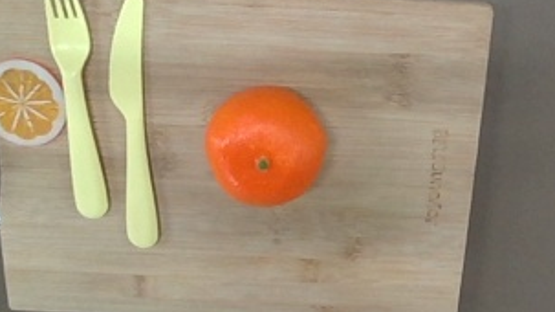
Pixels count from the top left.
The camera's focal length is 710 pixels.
Q1. If I'm looking through this camera, how far away is the orange seen at (266, 133)?
A1. Close to 42.5 cm.

Q2. Quick check: width of the orange seen at (266, 133)?
A2. Probably around 7.4 cm.

